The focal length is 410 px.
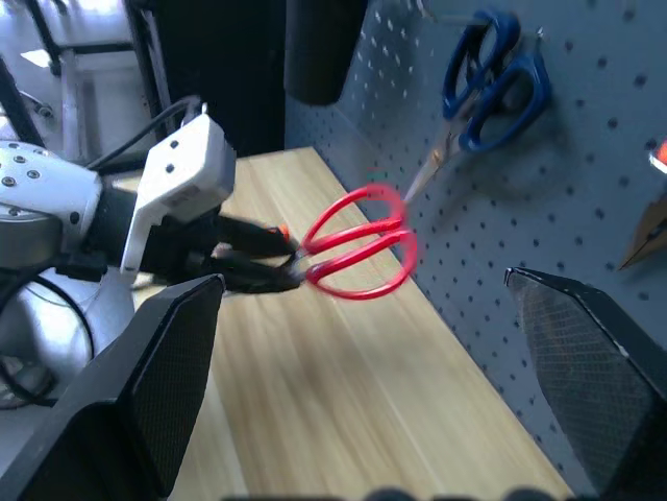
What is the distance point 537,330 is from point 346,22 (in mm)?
350

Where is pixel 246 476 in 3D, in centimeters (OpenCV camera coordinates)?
(-6.3, 17.3, 31.4)

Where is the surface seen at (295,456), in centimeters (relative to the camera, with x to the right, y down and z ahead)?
(-2.6, 16.4, 32.6)

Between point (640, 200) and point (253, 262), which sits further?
point (253, 262)

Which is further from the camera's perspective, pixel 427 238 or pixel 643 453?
pixel 427 238

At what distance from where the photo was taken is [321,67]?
39.2 centimetres

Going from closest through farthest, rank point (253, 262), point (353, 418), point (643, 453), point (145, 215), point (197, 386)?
point (643, 453) → point (197, 386) → point (145, 215) → point (253, 262) → point (353, 418)

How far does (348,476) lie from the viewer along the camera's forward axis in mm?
319

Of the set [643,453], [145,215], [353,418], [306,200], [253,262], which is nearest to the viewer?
[643,453]

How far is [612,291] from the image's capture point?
0.25m

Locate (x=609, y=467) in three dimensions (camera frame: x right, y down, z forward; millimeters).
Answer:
(47, 36, 69)

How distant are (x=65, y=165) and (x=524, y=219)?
0.989 feet

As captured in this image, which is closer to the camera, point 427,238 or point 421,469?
point 421,469

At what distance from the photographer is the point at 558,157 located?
259 mm

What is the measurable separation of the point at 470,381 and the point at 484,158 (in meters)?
0.20

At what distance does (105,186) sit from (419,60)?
269mm

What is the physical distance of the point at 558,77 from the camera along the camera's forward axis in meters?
0.24

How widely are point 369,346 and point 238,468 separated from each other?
6.21 inches

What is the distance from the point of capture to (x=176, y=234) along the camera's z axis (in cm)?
24.0

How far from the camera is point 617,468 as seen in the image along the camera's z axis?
67 mm

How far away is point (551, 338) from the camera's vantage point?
0.09m

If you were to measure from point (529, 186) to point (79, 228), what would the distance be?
0.29 m

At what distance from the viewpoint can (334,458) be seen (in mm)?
327
